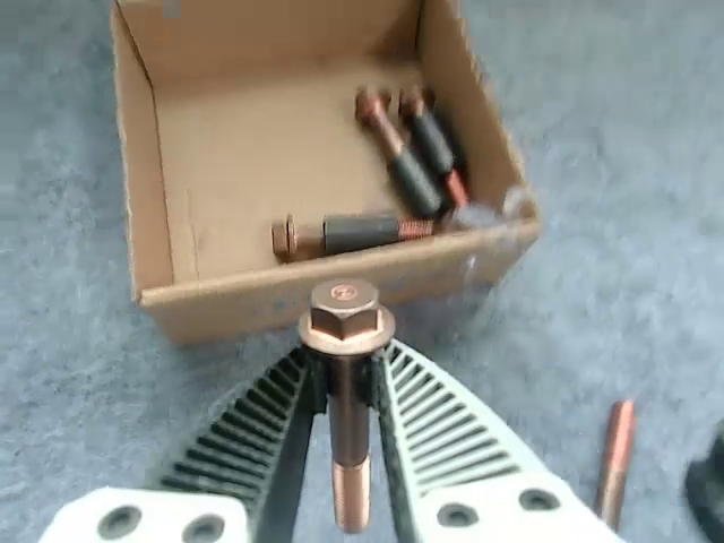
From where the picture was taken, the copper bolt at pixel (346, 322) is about 0.11 m away.
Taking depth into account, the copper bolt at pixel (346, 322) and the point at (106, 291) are 0.17 m apart.
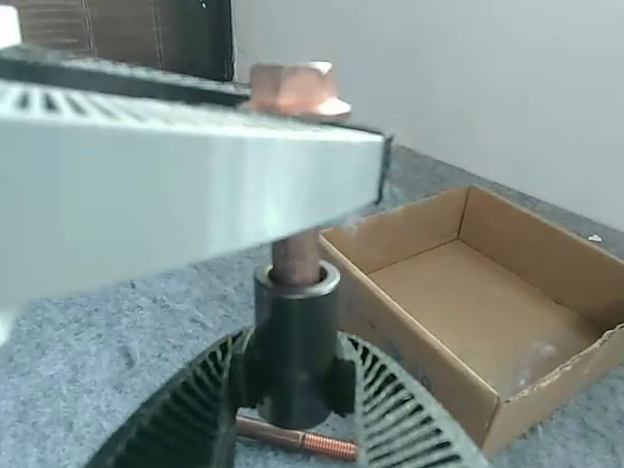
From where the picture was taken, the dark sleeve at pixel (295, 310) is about 0.10 m away.
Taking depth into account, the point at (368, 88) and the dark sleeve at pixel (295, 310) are 0.52 m apart.
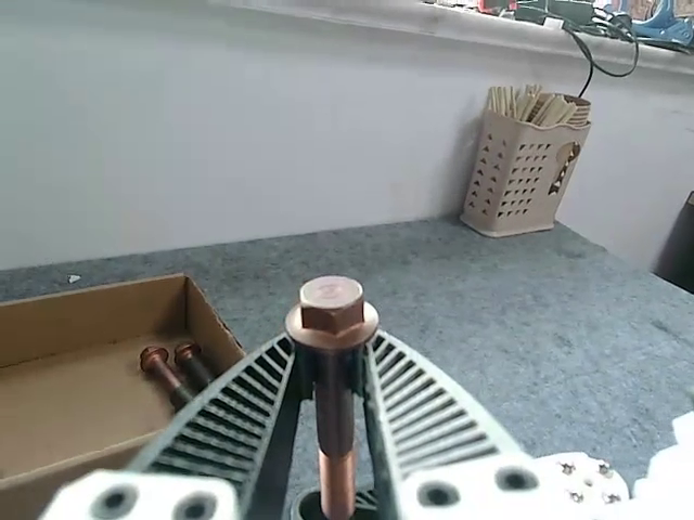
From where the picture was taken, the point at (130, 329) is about 0.38 m away.
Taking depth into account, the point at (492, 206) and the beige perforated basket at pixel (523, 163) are 0.07 m apart.
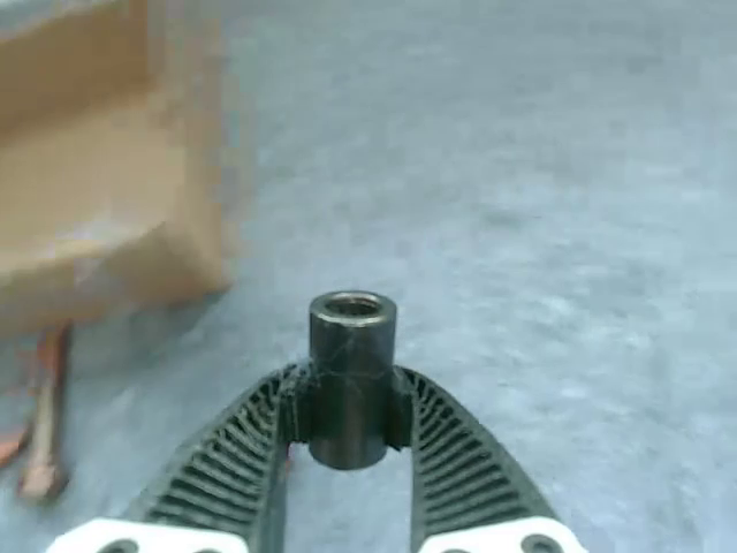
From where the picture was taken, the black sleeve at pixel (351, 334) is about 0.10 m away.
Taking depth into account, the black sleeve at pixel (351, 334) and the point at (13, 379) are 0.20 m apart.
